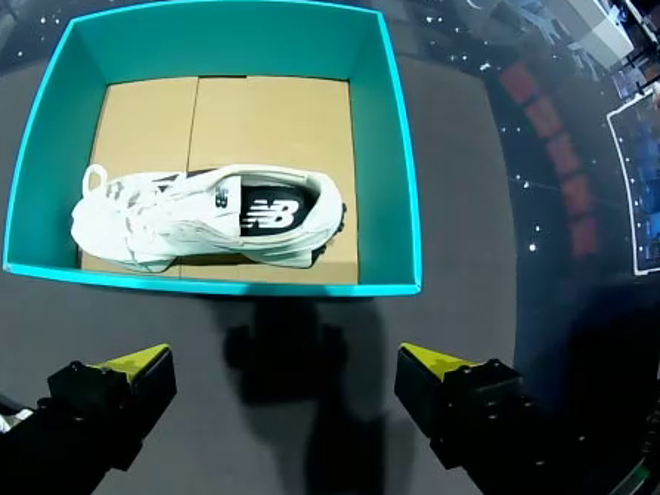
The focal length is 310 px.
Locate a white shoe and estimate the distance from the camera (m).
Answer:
(207, 212), 0.245 m

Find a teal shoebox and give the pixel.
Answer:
(207, 282)

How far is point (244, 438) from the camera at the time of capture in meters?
0.32

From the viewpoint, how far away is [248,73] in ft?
1.20

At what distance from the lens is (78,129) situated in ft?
0.89

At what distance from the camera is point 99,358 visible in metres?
0.29

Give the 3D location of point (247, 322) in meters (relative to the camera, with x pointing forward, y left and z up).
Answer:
(0.343, 0.093, -0.087)

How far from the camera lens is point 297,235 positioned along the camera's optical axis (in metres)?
0.26

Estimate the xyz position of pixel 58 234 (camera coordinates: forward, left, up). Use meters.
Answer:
(0.252, 0.300, 0.013)

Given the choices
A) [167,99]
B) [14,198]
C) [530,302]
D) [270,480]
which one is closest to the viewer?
[14,198]

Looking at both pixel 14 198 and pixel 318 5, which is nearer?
pixel 14 198

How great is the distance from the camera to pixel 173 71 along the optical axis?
333 mm

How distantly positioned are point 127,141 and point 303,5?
0.901ft

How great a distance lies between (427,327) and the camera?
396mm

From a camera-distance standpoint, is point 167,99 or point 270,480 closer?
point 270,480

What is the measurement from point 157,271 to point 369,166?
269mm

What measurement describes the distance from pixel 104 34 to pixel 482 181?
569 millimetres

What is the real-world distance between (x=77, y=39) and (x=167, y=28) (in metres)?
0.12

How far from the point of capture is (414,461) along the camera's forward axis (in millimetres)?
368
